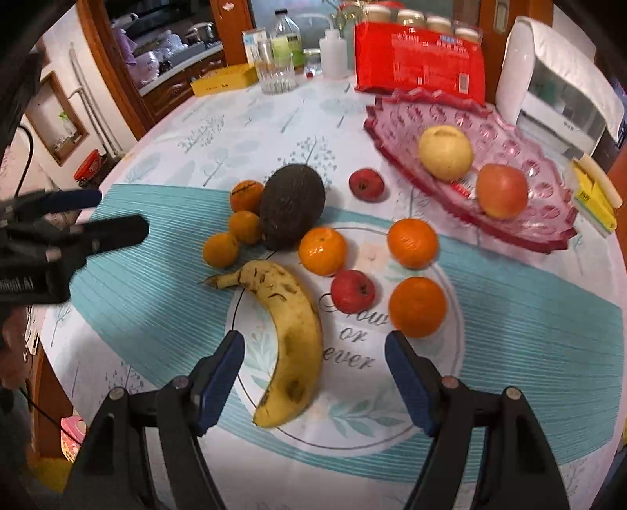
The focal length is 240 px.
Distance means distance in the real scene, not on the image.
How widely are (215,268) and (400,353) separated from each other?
0.623ft

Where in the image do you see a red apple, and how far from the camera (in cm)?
[502, 190], 17.9 cm

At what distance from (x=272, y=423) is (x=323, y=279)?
0.407 ft

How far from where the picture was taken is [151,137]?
1.314ft

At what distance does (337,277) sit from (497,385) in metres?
0.176

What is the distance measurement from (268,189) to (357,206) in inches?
3.72

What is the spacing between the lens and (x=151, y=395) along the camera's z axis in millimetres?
62

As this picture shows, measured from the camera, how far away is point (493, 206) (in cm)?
19.5

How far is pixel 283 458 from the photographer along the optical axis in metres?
0.142

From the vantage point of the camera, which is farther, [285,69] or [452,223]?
[285,69]

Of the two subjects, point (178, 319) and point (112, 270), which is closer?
point (178, 319)

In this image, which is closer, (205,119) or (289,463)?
(289,463)

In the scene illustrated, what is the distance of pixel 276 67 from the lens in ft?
1.155

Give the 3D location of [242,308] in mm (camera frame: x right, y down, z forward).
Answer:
(-63, 33, 201)

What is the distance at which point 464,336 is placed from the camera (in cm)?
17.1

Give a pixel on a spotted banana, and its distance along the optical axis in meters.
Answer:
(291, 337), 0.158 meters

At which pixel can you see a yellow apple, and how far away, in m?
[444,150], 0.206 m

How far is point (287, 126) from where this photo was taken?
32.6 centimetres

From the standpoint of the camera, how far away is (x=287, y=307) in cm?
16.7

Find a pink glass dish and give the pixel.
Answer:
[548, 219]

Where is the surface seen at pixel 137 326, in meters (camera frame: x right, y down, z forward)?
(-0.189, 0.061, 0.199)

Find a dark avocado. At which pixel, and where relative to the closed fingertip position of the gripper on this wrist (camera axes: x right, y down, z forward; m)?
(291, 206), offset (-0.020, -0.088, 0.061)
